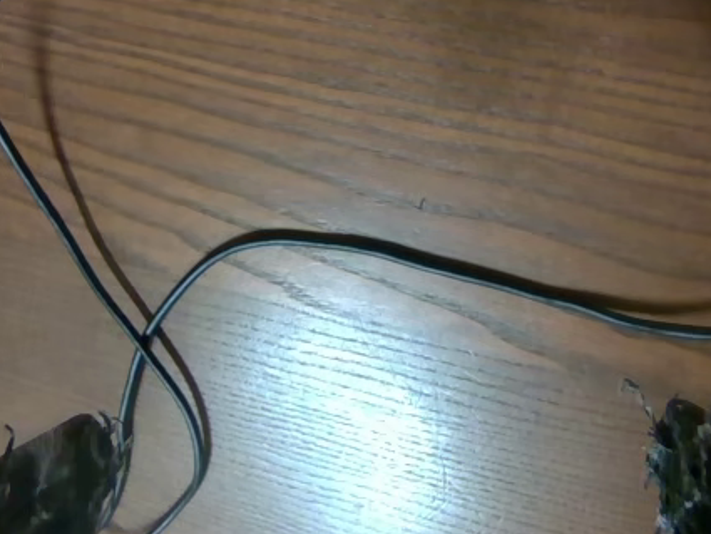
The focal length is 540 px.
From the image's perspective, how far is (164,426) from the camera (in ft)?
0.880

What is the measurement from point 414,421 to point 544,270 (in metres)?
0.086

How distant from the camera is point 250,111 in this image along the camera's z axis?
0.694 feet

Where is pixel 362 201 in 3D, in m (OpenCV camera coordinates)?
(0.003, -0.025, 0.212)

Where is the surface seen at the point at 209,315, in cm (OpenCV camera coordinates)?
(-6.5, 2.2, 24.3)

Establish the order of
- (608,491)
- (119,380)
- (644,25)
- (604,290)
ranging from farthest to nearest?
(119,380)
(608,491)
(604,290)
(644,25)

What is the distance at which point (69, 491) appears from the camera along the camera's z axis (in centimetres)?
8.4

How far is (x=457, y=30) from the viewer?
0.609 feet

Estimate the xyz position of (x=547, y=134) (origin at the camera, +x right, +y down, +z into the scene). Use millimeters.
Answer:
(68, -46, 189)

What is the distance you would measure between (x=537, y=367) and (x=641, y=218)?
6.9 centimetres

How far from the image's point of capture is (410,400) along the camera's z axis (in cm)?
23.2

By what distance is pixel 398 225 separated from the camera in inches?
8.31

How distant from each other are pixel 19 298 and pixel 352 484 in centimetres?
18.4

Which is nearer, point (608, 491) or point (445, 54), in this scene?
point (445, 54)

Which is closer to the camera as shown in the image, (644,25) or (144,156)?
(644,25)

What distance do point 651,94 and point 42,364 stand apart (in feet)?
0.965

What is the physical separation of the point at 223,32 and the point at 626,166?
15.5 cm

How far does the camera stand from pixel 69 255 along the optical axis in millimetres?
251

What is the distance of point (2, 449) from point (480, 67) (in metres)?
0.313

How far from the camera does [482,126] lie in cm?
19.3

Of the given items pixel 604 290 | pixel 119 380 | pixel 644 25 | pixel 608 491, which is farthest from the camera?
pixel 119 380

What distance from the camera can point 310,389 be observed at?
24.2 centimetres

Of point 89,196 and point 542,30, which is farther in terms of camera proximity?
point 89,196
